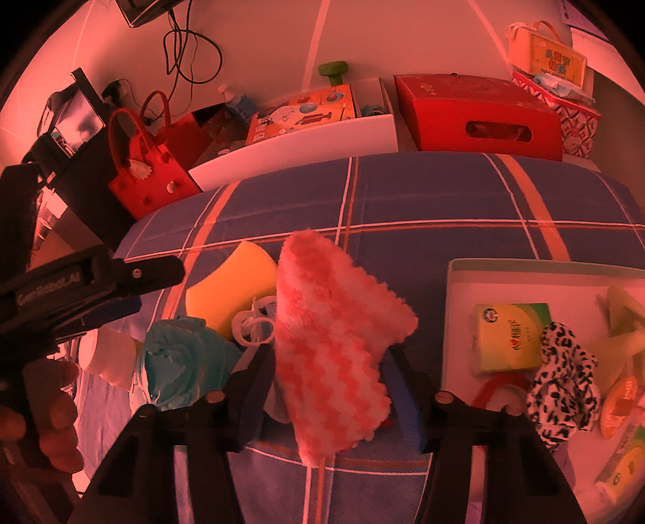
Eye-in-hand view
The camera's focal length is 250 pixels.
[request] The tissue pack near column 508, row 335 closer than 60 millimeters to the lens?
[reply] no
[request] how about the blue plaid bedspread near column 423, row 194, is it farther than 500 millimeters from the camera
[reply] no
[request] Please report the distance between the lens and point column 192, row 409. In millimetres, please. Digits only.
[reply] 68
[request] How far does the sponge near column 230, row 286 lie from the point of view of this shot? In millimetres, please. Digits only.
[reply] 210
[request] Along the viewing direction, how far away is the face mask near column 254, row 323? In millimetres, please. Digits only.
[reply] 153
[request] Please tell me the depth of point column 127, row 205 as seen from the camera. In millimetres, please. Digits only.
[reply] 495
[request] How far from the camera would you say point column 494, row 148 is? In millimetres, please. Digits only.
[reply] 322
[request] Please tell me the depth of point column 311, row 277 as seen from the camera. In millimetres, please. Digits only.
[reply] 110
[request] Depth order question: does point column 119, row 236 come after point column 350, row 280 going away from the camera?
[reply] yes
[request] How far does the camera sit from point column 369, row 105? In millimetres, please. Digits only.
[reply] 487
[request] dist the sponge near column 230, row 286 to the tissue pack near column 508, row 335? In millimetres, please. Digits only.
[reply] 222
